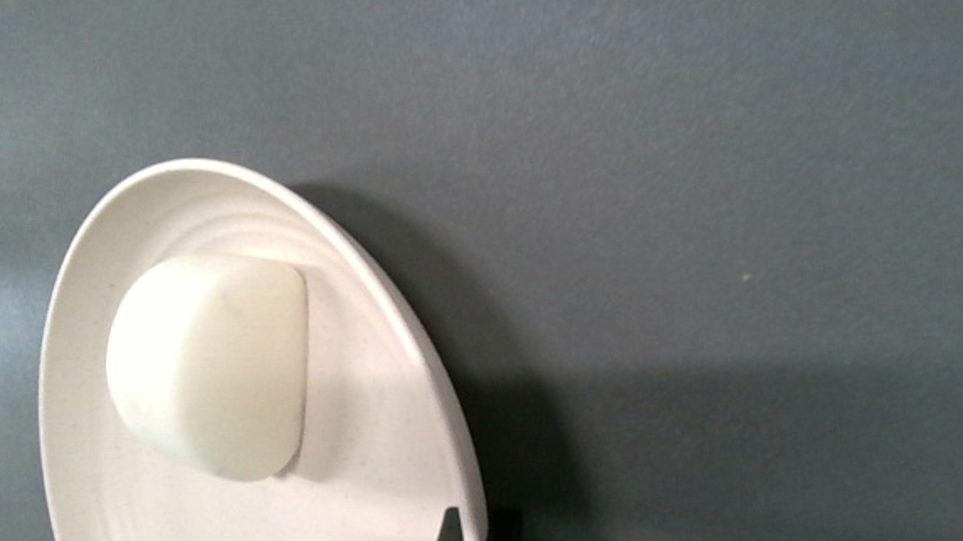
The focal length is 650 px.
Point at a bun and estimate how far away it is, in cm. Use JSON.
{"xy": [210, 363], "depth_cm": 16.3}
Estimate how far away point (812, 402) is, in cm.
12.2
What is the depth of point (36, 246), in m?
0.292
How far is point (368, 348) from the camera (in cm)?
17.7
